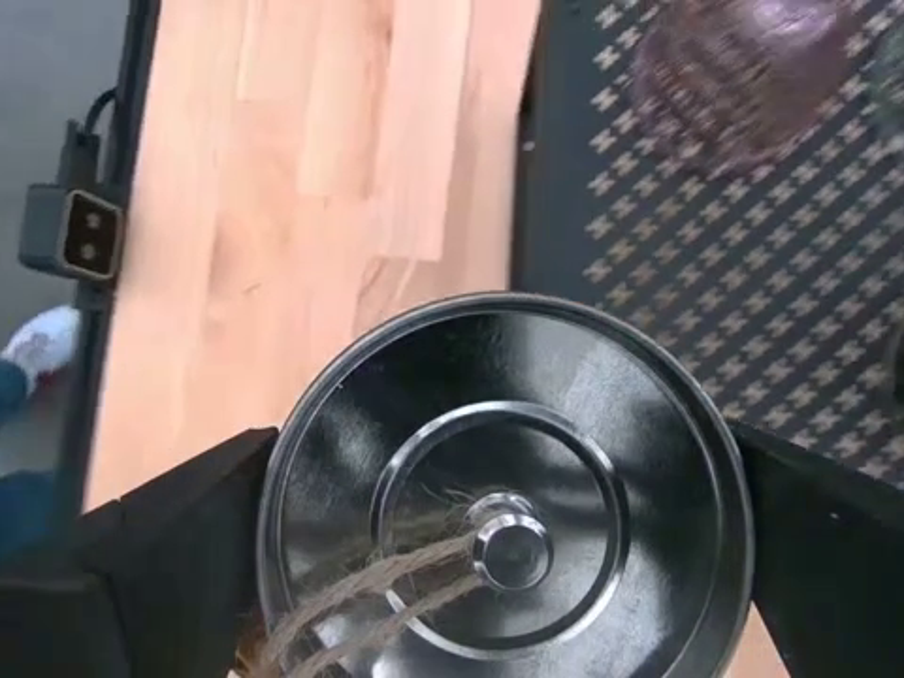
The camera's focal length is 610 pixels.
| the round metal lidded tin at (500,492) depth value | 3.9 inches |
